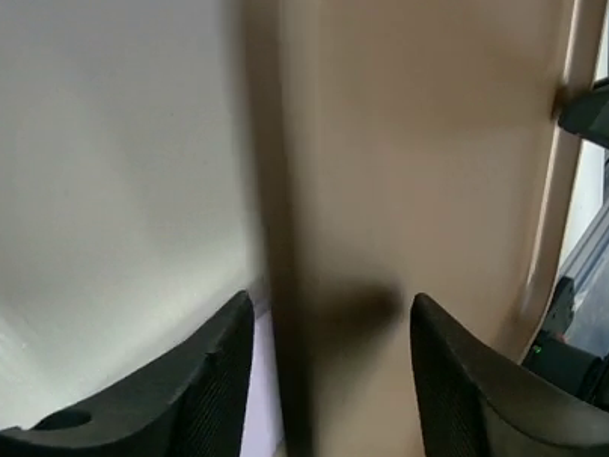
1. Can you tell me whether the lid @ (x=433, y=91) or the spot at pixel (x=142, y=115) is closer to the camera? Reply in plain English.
The lid @ (x=433, y=91) is the nearer one.
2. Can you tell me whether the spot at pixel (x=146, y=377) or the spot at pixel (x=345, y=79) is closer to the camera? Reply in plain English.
The spot at pixel (x=146, y=377) is the nearer one.
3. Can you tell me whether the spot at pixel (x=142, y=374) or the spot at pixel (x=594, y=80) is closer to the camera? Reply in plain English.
The spot at pixel (x=142, y=374) is the nearer one.
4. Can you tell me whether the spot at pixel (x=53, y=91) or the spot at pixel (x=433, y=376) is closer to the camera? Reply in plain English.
The spot at pixel (x=433, y=376) is the nearer one.
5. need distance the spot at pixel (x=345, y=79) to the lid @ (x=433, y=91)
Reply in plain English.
I'd say 4 centimetres.
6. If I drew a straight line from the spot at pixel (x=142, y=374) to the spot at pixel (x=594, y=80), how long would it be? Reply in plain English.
Somewhere around 21 centimetres.
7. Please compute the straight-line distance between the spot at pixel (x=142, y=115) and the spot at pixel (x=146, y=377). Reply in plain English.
Best guess: 15 centimetres.
